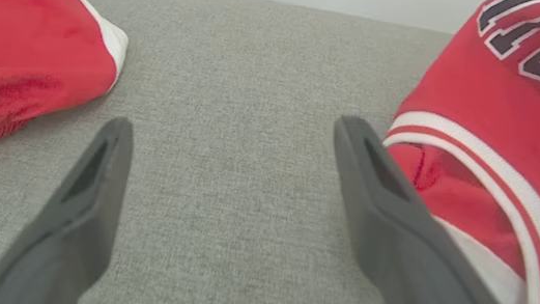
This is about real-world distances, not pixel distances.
**Question:** How distant is point (521, 90) from point (70, 276)?
**Answer:** It comes to 216 millimetres.

**Question:** From the camera, how far is point (70, 276)?
**Answer:** It's roughly 78 millimetres from the lens.

**Question:** distance camera point (291, 132)
**Answer:** It's roughly 286 millimetres from the lens.

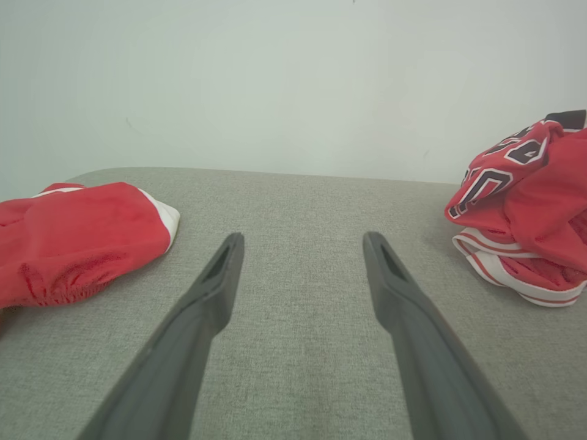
**Question:** How distant is point (358, 90) from point (555, 42)?
**Answer:** It comes to 360 millimetres.

**Question:** From the camera, how far is point (555, 42)?
**Answer:** It's roughly 502 millimetres from the lens.

**Question:** distance camera point (358, 90)
**Answer:** It's roughly 553 millimetres from the lens.

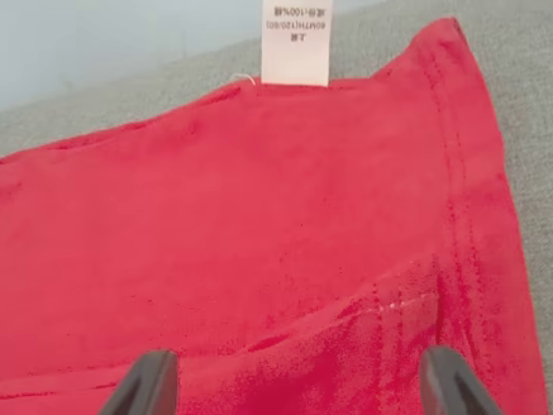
**Question:** How distant is point (506, 19) from point (389, 110)?
**Answer:** It comes to 74 millimetres.

**Question:** From the camera, how far is point (389, 110)?
**Answer:** It's roughly 231 millimetres from the lens.

**Question:** distance camera point (287, 89)
**Answer:** It's roughly 250 millimetres from the lens.

